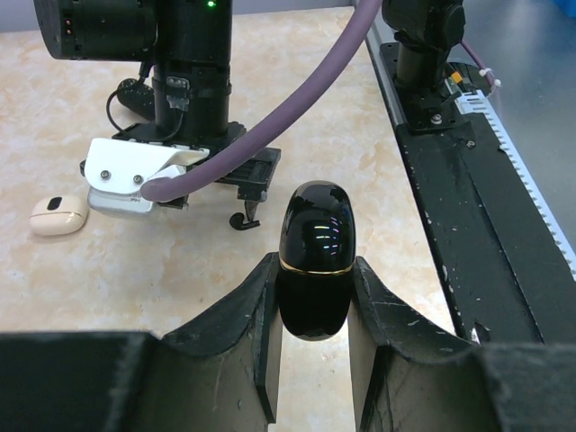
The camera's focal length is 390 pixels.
Q1. Next: the point at 397,309 or the black case at 315,238, which is closer to the camera?
A1. the point at 397,309

Q2. I'd like the distance from the camera to the point at 452,304. In centimeters, please. Round it.
A2. about 34 centimeters

Q3. Q: distance between the point at 43,55 and the black case at 315,238 in centimeters? Round it.
A3. about 72 centimeters

Q4. Give me the depth of the point at 43,55. In centimeters, please. Round it.
A4. about 65 centimeters

Q5. Distance to the point at 96,273 exceeds distance to the point at 236,159 by how much in centimeters? Round it.
A5. about 21 centimeters

Q6. Need depth of the point at 227,103 from the camera. In centimeters, please. Round it.
A6. about 31 centimeters

Q7. How far does the point at 402,58 lie from the point of view of this shot in centimeters? Round it.
A7. about 48 centimeters

Q8. what's the real distance the point at 227,103 to the point at 452,304
In centimeters, please. Round it.
A8. about 26 centimeters

